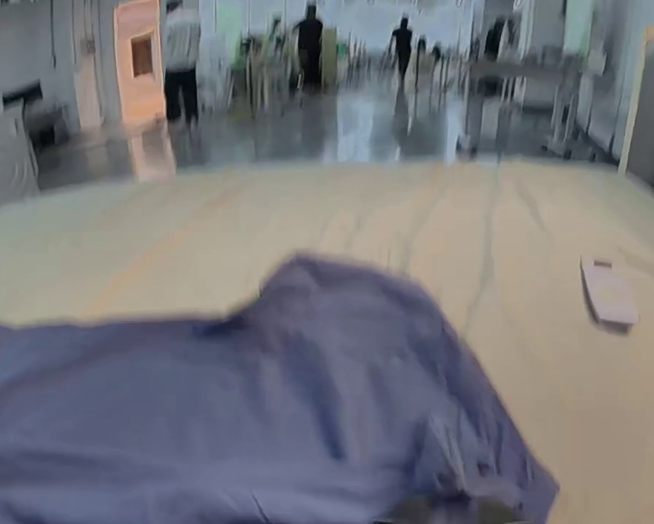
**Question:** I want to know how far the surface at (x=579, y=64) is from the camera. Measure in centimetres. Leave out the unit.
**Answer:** 268.3

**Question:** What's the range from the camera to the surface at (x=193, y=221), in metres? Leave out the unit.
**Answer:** 0.689

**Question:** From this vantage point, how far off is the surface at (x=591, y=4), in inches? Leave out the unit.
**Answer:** 103.8

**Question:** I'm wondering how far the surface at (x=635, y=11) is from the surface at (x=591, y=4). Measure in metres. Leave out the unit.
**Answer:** 0.511

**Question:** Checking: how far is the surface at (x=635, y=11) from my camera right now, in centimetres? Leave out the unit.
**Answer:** 221.1

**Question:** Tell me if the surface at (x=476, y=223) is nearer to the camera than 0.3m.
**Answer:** no

